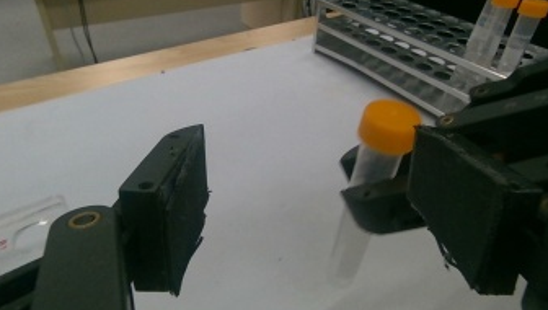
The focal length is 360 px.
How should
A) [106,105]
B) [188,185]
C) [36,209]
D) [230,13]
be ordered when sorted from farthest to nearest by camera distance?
[230,13] → [106,105] → [36,209] → [188,185]

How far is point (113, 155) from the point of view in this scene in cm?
30.7

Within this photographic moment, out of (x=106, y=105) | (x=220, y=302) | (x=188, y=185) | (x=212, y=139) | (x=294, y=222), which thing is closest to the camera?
(x=188, y=185)

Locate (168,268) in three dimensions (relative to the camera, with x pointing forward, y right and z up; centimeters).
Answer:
(7.3, -2.2, -2.3)

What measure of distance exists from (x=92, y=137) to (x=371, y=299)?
271mm

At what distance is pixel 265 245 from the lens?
247mm

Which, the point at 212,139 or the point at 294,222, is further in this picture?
the point at 212,139

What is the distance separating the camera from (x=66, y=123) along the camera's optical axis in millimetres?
338

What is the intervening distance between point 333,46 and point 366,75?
0.059 metres

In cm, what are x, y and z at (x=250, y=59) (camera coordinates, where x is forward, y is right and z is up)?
(45.9, -3.1, 12.5)

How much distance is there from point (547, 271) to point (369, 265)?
184mm

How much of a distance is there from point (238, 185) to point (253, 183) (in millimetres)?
12

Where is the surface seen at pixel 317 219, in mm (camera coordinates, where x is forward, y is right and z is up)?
(267, 32, -48)

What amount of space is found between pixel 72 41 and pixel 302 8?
1048mm

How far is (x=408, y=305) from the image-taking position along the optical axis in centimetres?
22.0

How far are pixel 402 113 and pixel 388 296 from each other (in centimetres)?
14.3

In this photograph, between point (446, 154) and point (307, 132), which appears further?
point (307, 132)

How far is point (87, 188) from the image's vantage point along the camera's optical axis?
0.277 m

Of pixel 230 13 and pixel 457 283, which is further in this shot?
pixel 230 13

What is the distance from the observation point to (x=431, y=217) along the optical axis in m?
0.092

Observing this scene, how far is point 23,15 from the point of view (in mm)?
2271

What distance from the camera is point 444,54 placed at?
1.103 ft

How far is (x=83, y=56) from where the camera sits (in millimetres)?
1429
